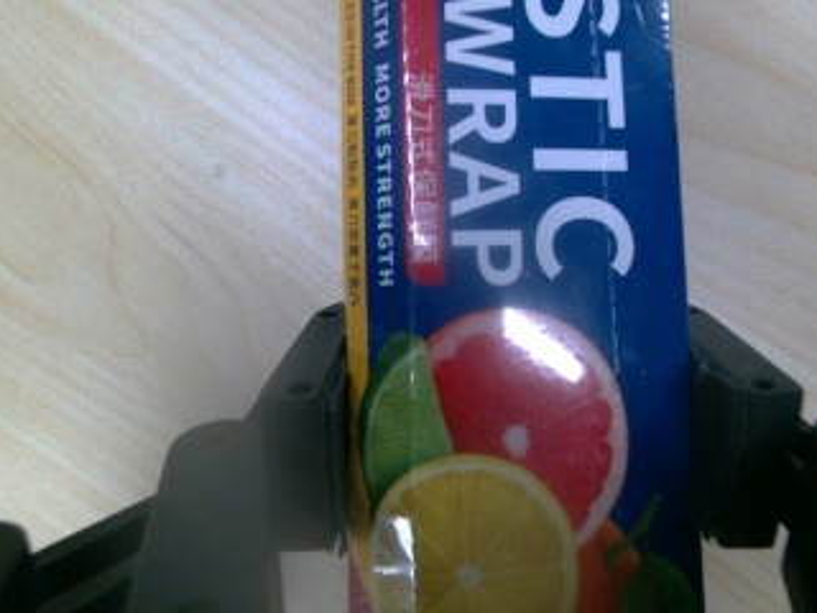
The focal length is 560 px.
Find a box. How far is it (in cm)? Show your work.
Position in the image: (517, 300)
Endpoints: (348, 309), (685, 302)
Span in pixels = √((685 − 348)² + (309 − 302)²) = 337 px
True span ≈ 4.2 cm
Depth = focal length × true span ÷ span in pixels = 560 × 4.2 ÷ 337 = 7.0 cm
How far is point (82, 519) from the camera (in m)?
0.130
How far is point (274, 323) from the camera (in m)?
0.131
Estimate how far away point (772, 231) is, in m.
0.129
